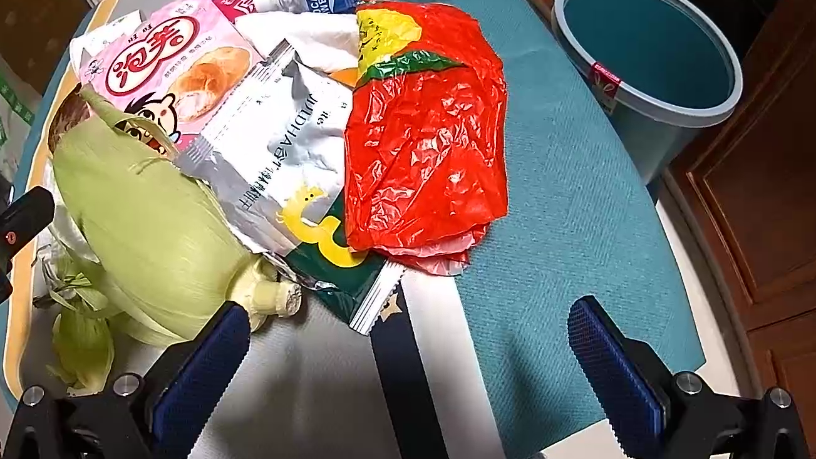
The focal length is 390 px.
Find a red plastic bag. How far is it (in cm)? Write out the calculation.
Position in the image: (424, 141)
Opposite edges: (344, 136), (504, 138)
Span in pixels = √((504 − 344)² + (138 − 136)²) = 160 px
Actual span ≈ 7.4 cm
Depth = focal length × actual span / span in pixels = 390 × 7.4 / 160 = 18.0 cm
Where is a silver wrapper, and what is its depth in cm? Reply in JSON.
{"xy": [281, 161], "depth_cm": 18.4}
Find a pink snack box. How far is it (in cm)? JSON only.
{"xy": [174, 67], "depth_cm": 19.8}
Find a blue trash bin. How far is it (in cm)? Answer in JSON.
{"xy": [645, 67], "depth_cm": 45.1}
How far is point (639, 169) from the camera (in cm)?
40.2
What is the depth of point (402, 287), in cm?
18.6
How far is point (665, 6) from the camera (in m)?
0.37
